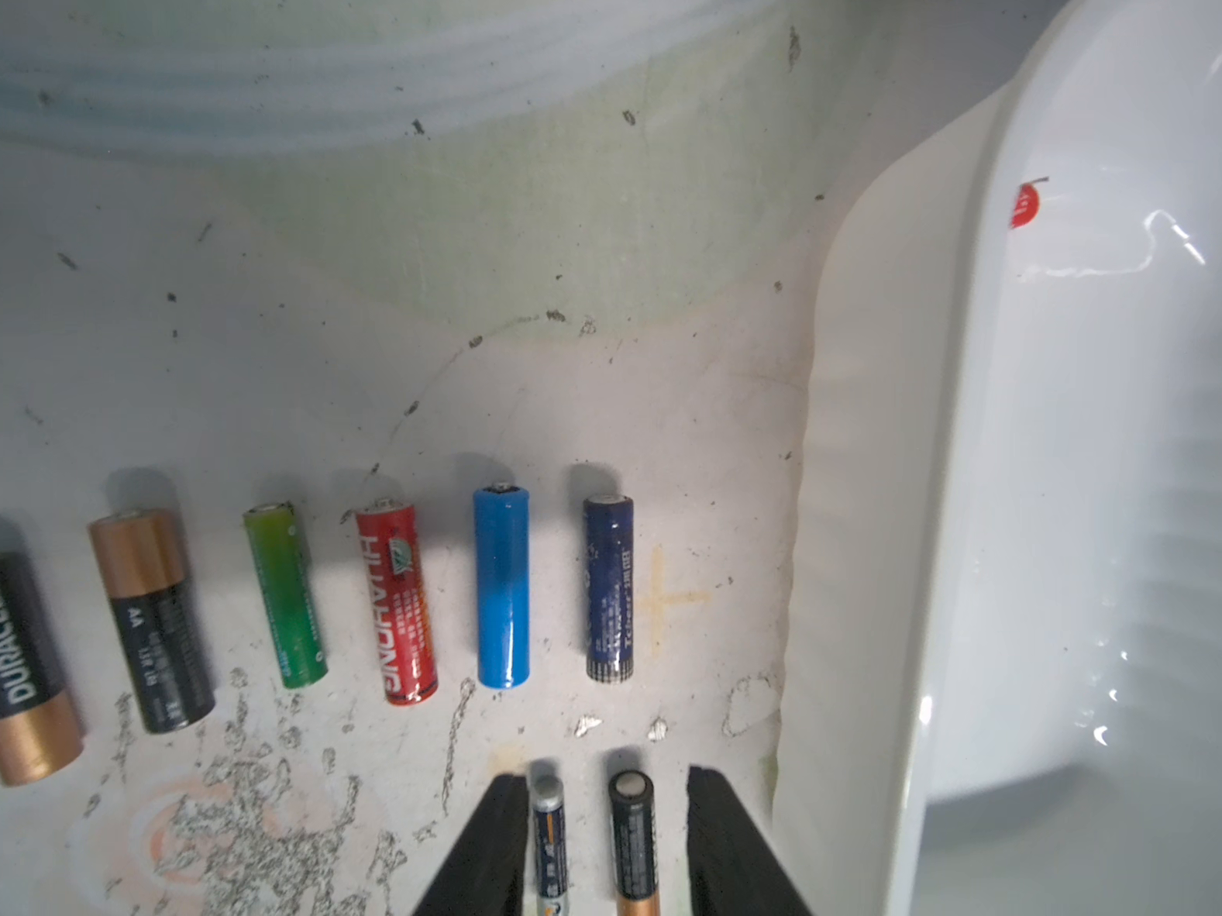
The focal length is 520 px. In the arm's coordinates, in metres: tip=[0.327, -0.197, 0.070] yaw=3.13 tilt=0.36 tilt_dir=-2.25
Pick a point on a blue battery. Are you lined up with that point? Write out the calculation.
Blue battery: at (501, 504)
Where the gripper would land: (564, 627)
Gap right in the image ~ -0.016 m
Gap up in the image ~ 0.038 m
Image right, in the arm's axes = (cos(yaw), sin(yaw)) = (cos(3.13), sin(3.13)) = (-1.000, 0.012)
Image up, in the arm's axes = (-sin(yaw), cos(yaw)) = (-0.012, -1.000)
Move = gap right * image right + gap up * image up = -0.016 * (-1.000, 0.012) + 0.038 * (-0.012, -1.000) = (0.016, -0.038) m
New position = tip + move = (0.327, -0.197) + (0.016, -0.038) = (0.343, -0.235) m
Distance to move = sqrt(0.016**2 + (-0.038)**2) = 0.041 m
Lined up (within 0.02 m)? 0.041 >= 0.02, so no
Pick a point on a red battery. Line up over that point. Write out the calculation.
Red battery: at (387, 523)
Where the gripper would land: (564, 627)
Gap right in the image ~ -0.042 m
Gap up in the image ~ 0.035 m
Image right, in the arm's axes = (cos(yaw), sin(yaw)) = (cos(3.13), sin(3.13)) = (-1.000, 0.012)
Image up, in the arm's axes = (-sin(yaw), cos(yaw)) = (-0.012, -1.000)
Move = gap right * image right + gap up * image up = -0.042 * (-1.000, 0.012) + 0.035 * (-0.012, -1.000) = (0.042, -0.036) m
New position = tip + move = (0.327, -0.197) + (0.042, -0.036) = (0.369, -0.233) m
Distance to move = sqrt(0.042**2 + (-0.036)**2) = 0.055 m
Lined up before the move (within 0.02 m)? 0.055 >= 0.02, so no
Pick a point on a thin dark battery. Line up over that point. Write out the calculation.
Thin dark battery: at (548, 804)
Where the gripper would land: (564, 627)
Gap right in the image ~ -0.006 m
Gap up in the image ~ -0.046 m
Image right, in the arm's axes = (cos(yaw), sin(yaw)) = (cos(3.13), sin(3.13)) = (-1.000, 0.012)
Image up, in the arm's axes = (-sin(yaw), cos(yaw)) = (-0.012, -1.000)
Move = gap right * image right + gap up * image up = -0.006 * (-1.000, 0.012) + (-0.046) * (-0.012, -1.000) = (0.007, 0.046) m
New position = tip + move = (0.327, -0.197) + (0.007, 0.046) = (0.334, -0.151) m
Distance to move = sqrt(0.007**2 + 0.046**2) = 0.047 m
Lined up before the move (within 0.02 m)? 0.047 >= 0.02, so no
